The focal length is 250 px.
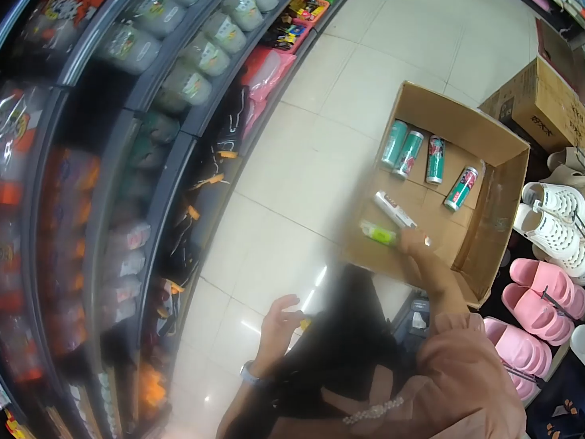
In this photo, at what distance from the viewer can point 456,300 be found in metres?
0.299

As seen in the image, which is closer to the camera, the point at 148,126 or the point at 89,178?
the point at 89,178

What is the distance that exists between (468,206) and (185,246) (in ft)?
4.487

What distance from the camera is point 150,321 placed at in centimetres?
119.2

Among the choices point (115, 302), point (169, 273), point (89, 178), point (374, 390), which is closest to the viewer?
point (374, 390)

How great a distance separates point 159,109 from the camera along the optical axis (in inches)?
30.77

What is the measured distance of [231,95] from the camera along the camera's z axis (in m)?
1.090

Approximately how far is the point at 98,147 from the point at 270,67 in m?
0.901

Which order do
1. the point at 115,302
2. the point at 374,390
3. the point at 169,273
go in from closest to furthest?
1. the point at 374,390
2. the point at 115,302
3. the point at 169,273

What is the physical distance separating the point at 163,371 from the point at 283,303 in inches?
64.48

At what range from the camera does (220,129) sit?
1.131 meters

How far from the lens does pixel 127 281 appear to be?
2.988 ft

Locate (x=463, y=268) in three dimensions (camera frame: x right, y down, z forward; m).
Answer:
(0.550, 0.150, 0.640)

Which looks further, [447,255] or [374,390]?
[447,255]

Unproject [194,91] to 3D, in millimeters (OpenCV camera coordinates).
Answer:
(-387, -503, 812)

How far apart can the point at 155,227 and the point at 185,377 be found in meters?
1.300

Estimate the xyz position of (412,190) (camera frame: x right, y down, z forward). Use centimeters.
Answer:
(40.8, -10.4, 76.6)

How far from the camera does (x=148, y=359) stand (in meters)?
1.210

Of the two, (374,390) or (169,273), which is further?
(169,273)

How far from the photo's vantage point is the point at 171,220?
115.7 centimetres

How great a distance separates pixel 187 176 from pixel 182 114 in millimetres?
328

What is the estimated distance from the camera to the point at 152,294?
1.148 metres

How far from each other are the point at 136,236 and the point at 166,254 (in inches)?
14.19
